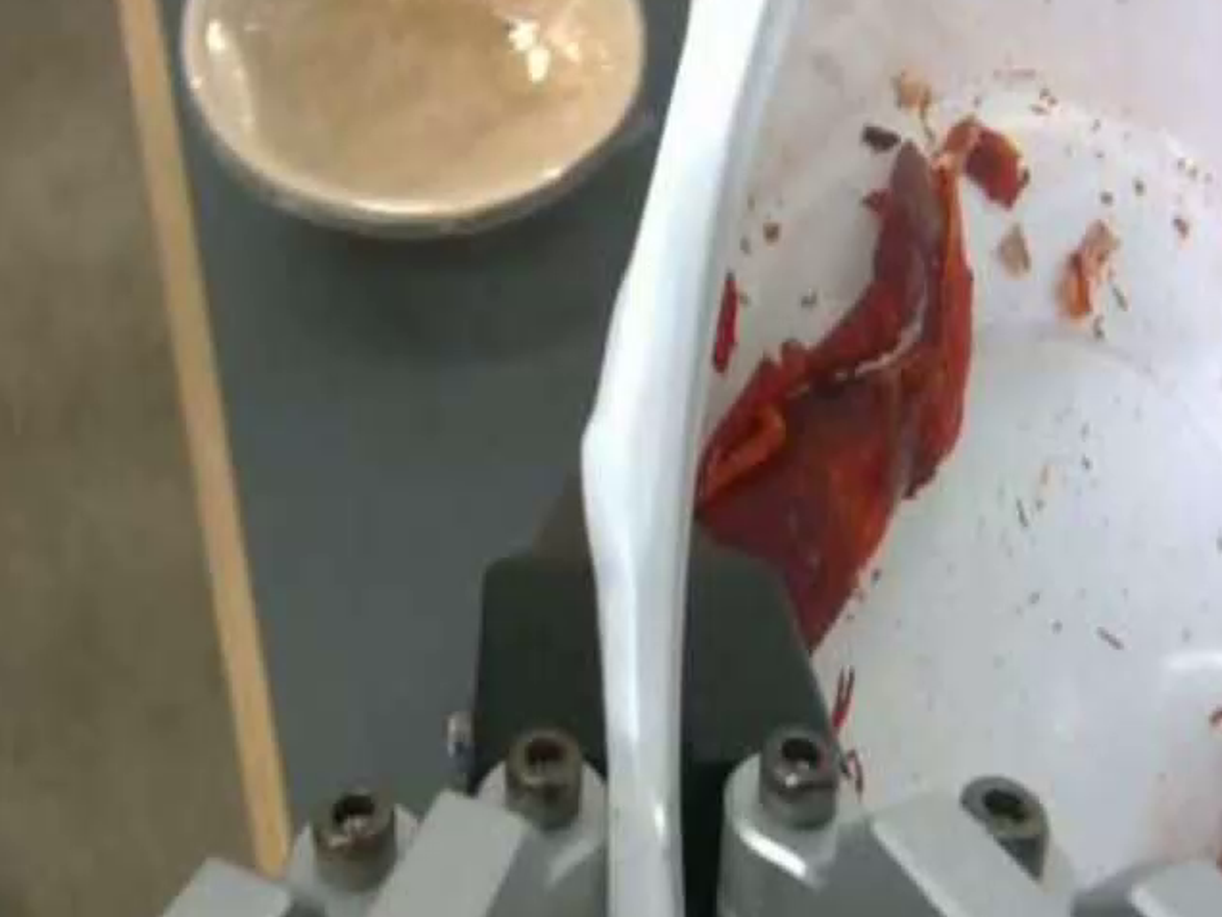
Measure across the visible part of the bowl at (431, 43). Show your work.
Real size ~ 21.7 cm
Edges: (181, 43), (644, 43)
Apparent size = 644 - 181 = 463 px
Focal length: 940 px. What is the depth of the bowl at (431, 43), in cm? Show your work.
Distance from the camera = focal length * real size / apparent size = 940 * 21.7 / 463 = 44.1 cm
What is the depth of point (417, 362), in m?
0.470
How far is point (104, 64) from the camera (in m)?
1.278
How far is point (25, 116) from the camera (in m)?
1.237
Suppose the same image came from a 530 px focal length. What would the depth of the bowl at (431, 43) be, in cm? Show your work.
Distance from the camera = focal length * real size / apparent size = 530 * 21.7 / 463 = 24.8 cm
